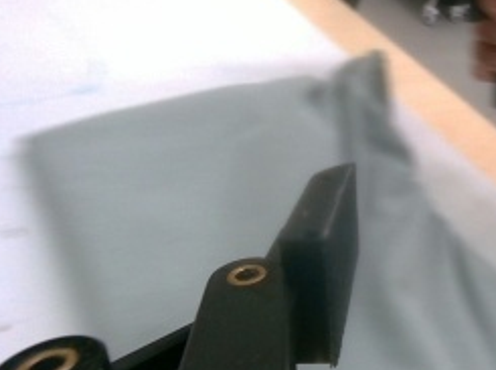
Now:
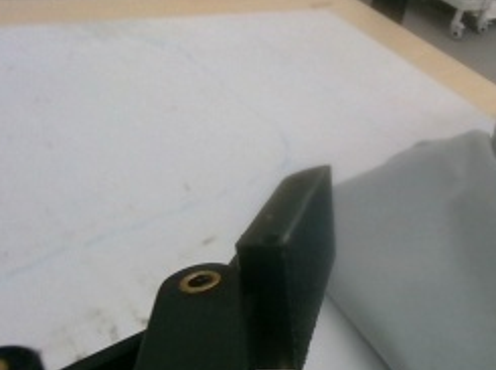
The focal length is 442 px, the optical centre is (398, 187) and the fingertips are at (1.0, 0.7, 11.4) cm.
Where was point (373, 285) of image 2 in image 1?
[104, 223]
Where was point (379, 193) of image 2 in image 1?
[161, 128]
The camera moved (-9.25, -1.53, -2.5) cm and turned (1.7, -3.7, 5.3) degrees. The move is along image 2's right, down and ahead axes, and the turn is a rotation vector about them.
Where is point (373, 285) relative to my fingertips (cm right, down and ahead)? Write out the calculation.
Same point in image 1: (104, 223)
Lens distortion: small
Without the rotation = (104, 223) rotated by (-1.7, 3.7, -5.3) degrees = (147, 259)
Parallax in x = 147 - 373 = -226 px
Pixels from centre = 147 - 398 = -251 px
Depth = (focal length × move right - pixels from centre × move ahead) / parallax = (442 × (-9.25) - (-251) × (-2.5)) / (-226) = (-4088.5 - 627.5) / (-226) = -4716 / (-226) = 20.9 cm
Right of the camera = (x - centre x) × depth / focal length = (373 - 398) × 20.9 / 442 = -1.2 cm
Down from the camera = (y - centre y) × depth / focal length = (285 - 187) × 20.9 / 442 = 4.6 cm
From the fingertips = (right, down, depth) - fingertips = (-1.2, 4.6, 20.9) - (1.0, 0.7, 11.4) = (-2.2, 3.9, 9.5) cm
Between the fingers? no
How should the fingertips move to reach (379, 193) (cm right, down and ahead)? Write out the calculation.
Same point in image 1: (161, 128)
Lens distortion: small
Without the rotation = (161, 128) rotated by (-1.7, 3.7, -5.3) degrees = (193, 163)
Parallax in x = 193 - 379 = -186 px
Pixels from centre = 193 - 398 = -205 px
Depth = (focal length × move right - pixels from centre × move ahead) / parallax = (442 × (-9.25) - (-205) × (-2.5)) / (-186) = (-4088.5 - 512.5) / (-186) = -4601 / (-186) = 24.7 cm
Right of the camera = (x - centre x) × depth / focal length = (379 - 398) × 24.7 / 442 = -1.1 cm
Down from the camera = (y - centre y) × depth / focal length = (193 - 187) × 24.7 / 442 = 0.3 cm
From the fingertips = (right, down, depth) - fingertips = (-1.1, 0.3, 24.7) - (1.0, 0.7, 11.4) = (-2.1, -0.4, 13.3) cm
Between the fingers? no
